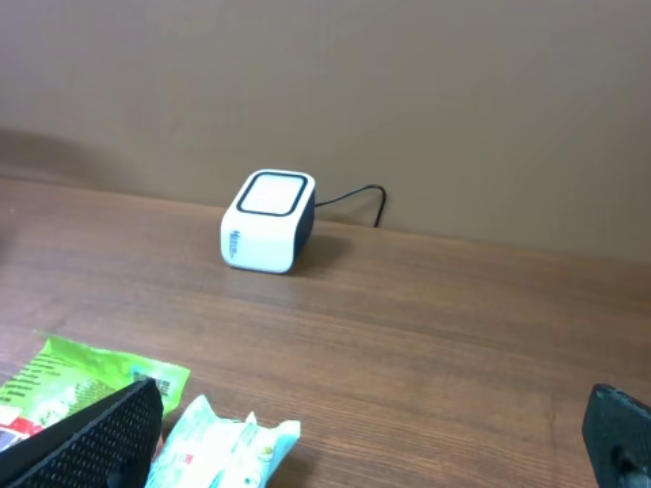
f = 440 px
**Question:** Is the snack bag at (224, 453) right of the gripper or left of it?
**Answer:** Left.

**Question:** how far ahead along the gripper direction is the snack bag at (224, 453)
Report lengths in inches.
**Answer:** Roughly 4.3 inches.

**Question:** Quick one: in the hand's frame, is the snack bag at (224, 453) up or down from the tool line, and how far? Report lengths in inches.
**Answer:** 5.8 inches down.

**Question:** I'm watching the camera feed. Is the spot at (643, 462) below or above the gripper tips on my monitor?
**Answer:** Below.

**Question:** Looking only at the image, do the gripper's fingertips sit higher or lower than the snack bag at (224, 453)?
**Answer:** Higher.

